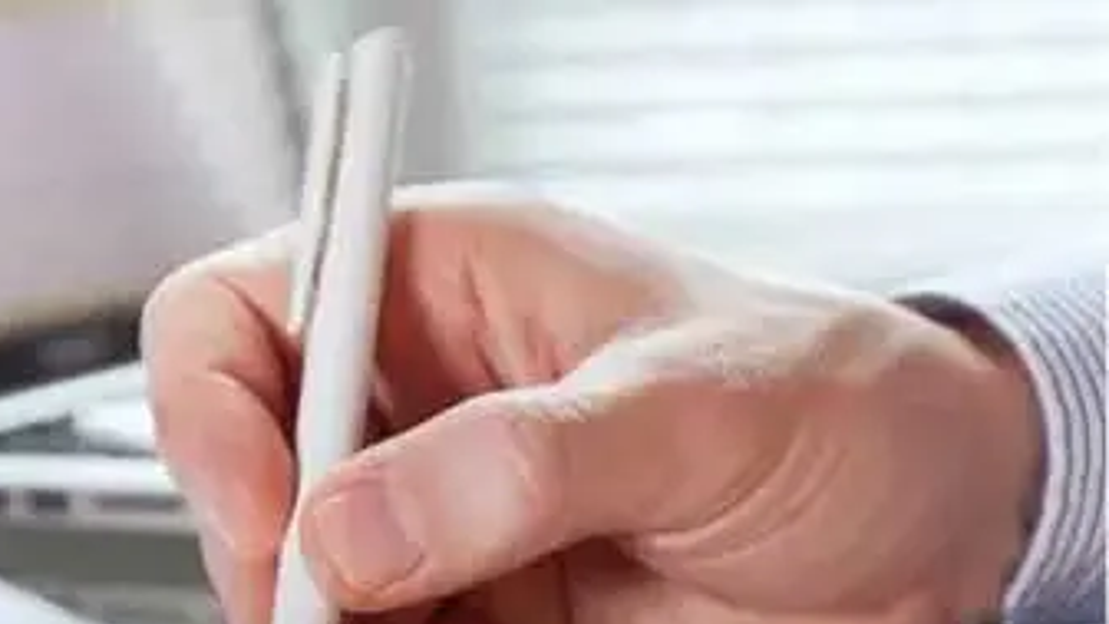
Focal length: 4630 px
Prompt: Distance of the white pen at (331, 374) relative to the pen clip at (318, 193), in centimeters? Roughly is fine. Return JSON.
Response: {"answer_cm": 3}

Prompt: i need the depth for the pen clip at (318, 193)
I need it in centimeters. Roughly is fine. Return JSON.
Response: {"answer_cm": 76}

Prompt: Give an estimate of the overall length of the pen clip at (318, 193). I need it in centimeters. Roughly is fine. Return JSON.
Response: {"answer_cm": 5}

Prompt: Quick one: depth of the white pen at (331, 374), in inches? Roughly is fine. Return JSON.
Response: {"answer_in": 29}

